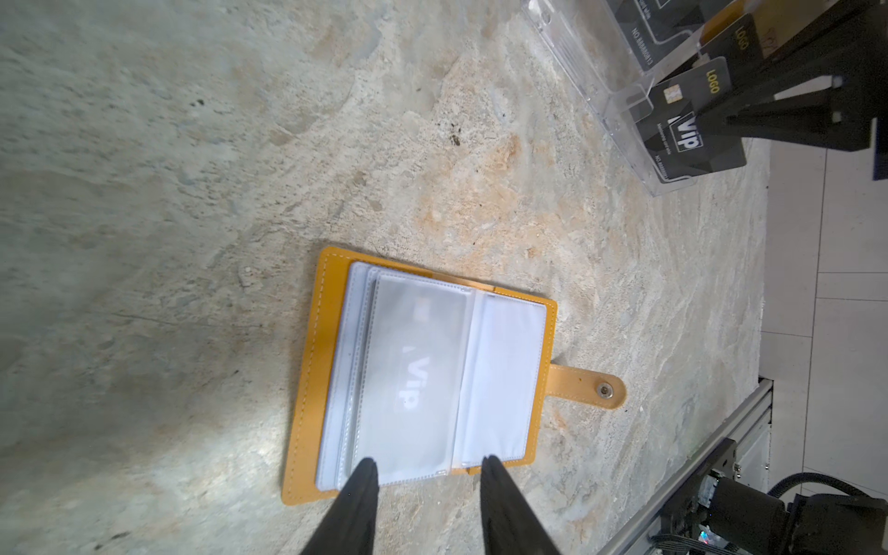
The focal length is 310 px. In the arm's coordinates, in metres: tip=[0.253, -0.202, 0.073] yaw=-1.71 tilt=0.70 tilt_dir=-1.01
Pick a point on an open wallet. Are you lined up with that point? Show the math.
Open wallet: pixel (308, 375)
Going straight down, the gripper lands at: (365, 404)
Offset right in the image ≈ -0.023 m
Offset up in the image ≈ 0.016 m
Image right, in the arm's axes = (cos(yaw), sin(yaw)) = (cos(-1.71), sin(-1.71)) = (-0.139, -0.990)
Image up, in the arm's axes = (-sin(yaw), cos(yaw)) = (0.990, -0.139)
Move = offset right * image right + offset up * image up = -0.023 * (-0.139, -0.990) + 0.016 * (0.990, -0.139) = (0.019, 0.021) m
New position = tip + move = (0.253, -0.202) + (0.019, 0.021) = (0.272, -0.181) m
Distance to move = sqrt(0.019^2 + 0.021^2) = 0.028 m
Lined up (within 0.02 m)? 0.028 >= 0.02, so no
